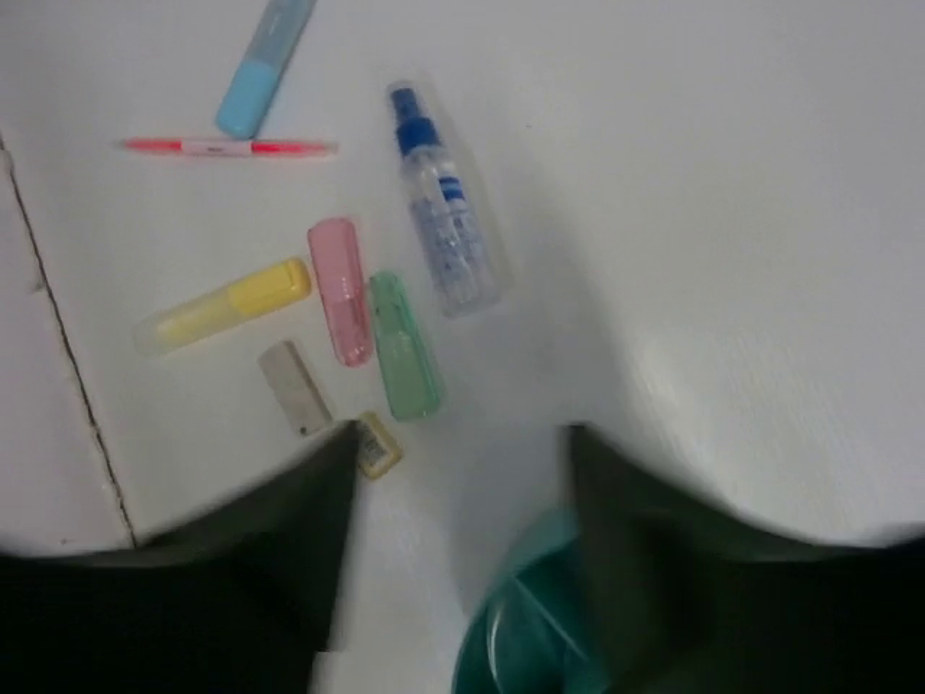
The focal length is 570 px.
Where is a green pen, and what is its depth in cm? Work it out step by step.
Pixel: (406, 362)
Edges: (384, 271), (420, 417)
Apparent span = sqrt((420 - 384)^2 + (417 - 271)^2) = 150 px
Physical span: about 8.5 cm
Distance from the camera = focal length * physical span / apparent span = 570 * 8.5 / 150 = 32.3 cm
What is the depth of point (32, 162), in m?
0.377
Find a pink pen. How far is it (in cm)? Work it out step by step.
Pixel: (333, 237)
Edges: (328, 220), (355, 365)
Apparent span = sqrt((355 - 328)^2 + (365 - 220)^2) = 147 px
Physical span: about 8.5 cm
Distance from the camera = focal length * physical span / apparent span = 570 * 8.5 / 147 = 33.0 cm
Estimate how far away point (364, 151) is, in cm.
33.4
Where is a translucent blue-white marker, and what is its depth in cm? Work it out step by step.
Pixel: (246, 104)
Edges: (245, 55), (283, 73)
Apparent span = sqrt((283 - 245)^2 + (73 - 55)^2) = 42 px
Physical span: about 2.5 cm
Distance from the camera = focal length * physical span / apparent span = 570 * 2.5 / 42 = 33.9 cm
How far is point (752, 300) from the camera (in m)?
0.292
